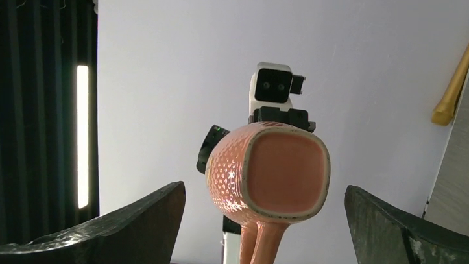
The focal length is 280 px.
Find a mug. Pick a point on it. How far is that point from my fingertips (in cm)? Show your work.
Where the fingertips would meet: pixel (263, 188), depth ≈ 14.9 cm
Mug: pixel (268, 165), depth ≈ 14.7 cm
Ahead = object depth − fingertip depth = 14.7 − 14.9 = -0.2 cm
Right of the fingertips ≈ 0.3 cm
Down from the fingertips ≈ -1.2 cm
Total distance = √(ahead² + right² + down²) = √((-0.2)² + 0.3² + (-1.2)²) = 1.3 cm
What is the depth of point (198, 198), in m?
0.846
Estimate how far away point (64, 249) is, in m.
0.062
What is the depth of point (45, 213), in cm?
223.2
